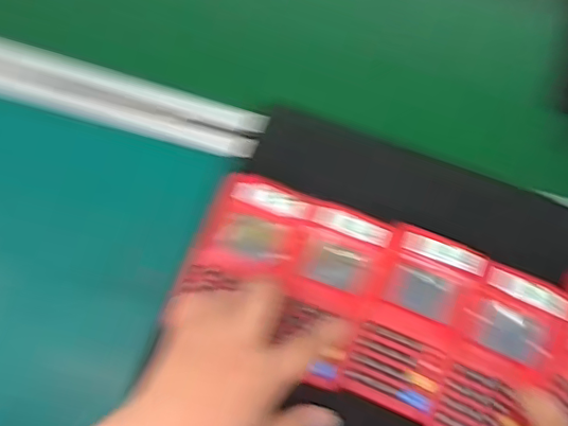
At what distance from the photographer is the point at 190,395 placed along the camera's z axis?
0.33 metres

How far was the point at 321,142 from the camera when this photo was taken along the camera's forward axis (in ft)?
1.58

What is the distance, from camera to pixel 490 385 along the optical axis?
0.38 metres

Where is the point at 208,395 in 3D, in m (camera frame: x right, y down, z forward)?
(-0.042, 0.101, 0.328)

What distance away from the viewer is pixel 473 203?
47.0 cm

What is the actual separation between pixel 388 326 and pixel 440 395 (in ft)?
0.18

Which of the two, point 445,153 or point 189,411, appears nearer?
point 189,411

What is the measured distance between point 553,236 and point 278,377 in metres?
0.24

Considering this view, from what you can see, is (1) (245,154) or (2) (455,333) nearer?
(2) (455,333)

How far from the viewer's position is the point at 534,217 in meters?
0.45

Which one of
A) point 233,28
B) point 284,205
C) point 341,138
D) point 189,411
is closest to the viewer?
point 189,411

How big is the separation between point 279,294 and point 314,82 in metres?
0.52

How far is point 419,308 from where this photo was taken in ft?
1.31

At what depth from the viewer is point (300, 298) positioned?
399mm

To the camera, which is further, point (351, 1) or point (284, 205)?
point (351, 1)

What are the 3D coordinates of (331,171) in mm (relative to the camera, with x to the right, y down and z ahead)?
(39, -34, 485)

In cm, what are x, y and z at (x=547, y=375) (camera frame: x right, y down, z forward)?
(17.0, 10.5, 38.4)

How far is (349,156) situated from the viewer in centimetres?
48.4

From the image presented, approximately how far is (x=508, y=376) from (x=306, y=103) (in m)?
0.54

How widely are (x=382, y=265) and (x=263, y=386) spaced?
4.74 inches

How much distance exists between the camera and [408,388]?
1.266 feet

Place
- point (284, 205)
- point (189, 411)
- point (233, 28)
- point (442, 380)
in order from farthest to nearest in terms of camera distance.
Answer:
1. point (233, 28)
2. point (284, 205)
3. point (442, 380)
4. point (189, 411)

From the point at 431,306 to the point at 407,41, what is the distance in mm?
513
